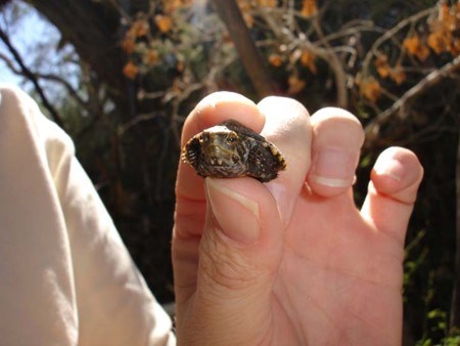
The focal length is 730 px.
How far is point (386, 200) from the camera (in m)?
0.25
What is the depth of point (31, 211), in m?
0.25
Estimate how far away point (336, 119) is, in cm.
23.7
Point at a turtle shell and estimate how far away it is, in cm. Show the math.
Location: (233, 153)
Edge pixels: (184, 146), (285, 162)
Span in the image = √((285 − 184)² + (162 − 146)²) = 102 px
Real span ≈ 2.6 cm
Depth = focal length × real span ÷ span in the image = 730 × 2.6 ÷ 102 = 18.6 cm
